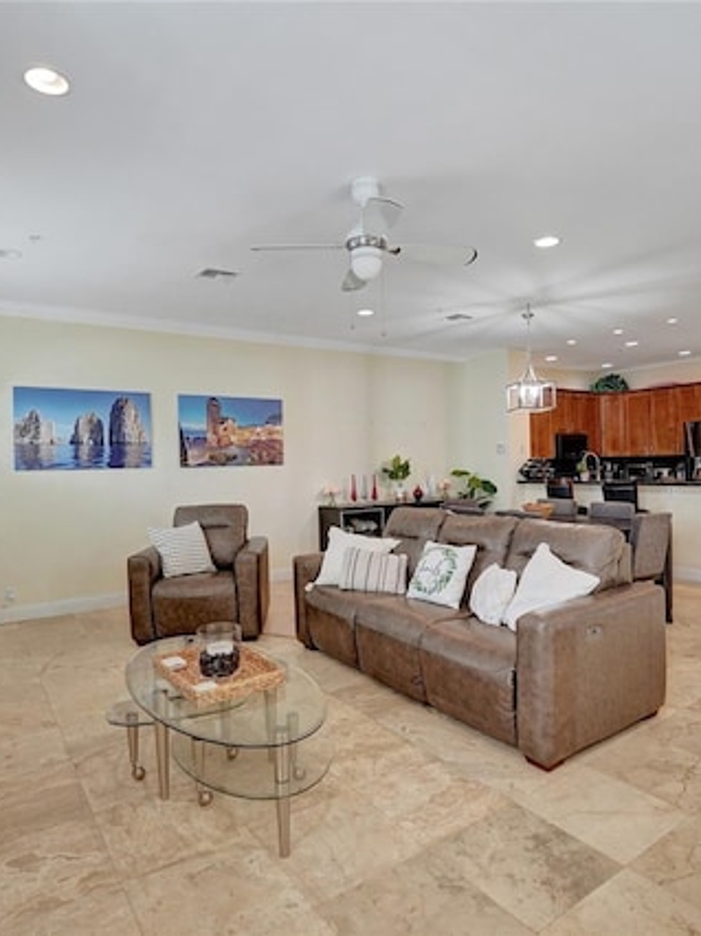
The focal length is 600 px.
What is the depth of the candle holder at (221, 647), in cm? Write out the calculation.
Edges: (217, 622), (217, 679)
Real size ≈ 24.5 cm
Apparent size = 679 - 622 = 57 px
Distance = focal length × real size / apparent size = 600 × 24.5 / 57 = 257.9 cm
